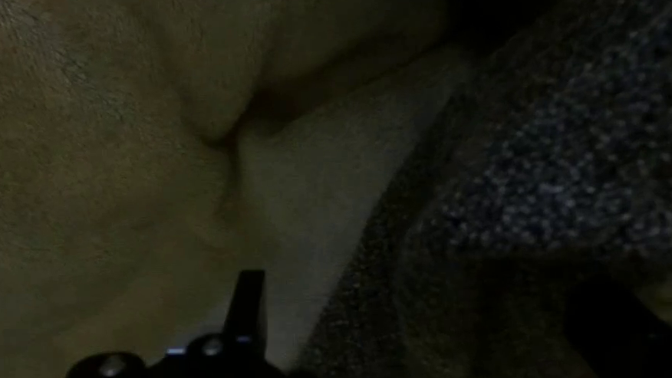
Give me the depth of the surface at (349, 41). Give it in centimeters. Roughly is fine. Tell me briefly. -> The z-distance from the camera to the surface at (349, 41) is 24 cm.
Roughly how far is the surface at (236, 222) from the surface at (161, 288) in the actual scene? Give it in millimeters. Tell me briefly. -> The surface at (236, 222) and the surface at (161, 288) sit about 46 mm from each other.
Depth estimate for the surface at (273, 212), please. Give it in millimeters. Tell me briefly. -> The camera sees the surface at (273, 212) at a depth of 260 mm.
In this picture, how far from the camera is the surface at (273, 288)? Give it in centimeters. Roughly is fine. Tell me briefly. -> The distance between the lens and the surface at (273, 288) is 27 cm.
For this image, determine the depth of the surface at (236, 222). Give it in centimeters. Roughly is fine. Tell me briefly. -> In this image, the depth of the surface at (236, 222) is roughly 26 cm.
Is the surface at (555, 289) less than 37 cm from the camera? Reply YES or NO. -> YES
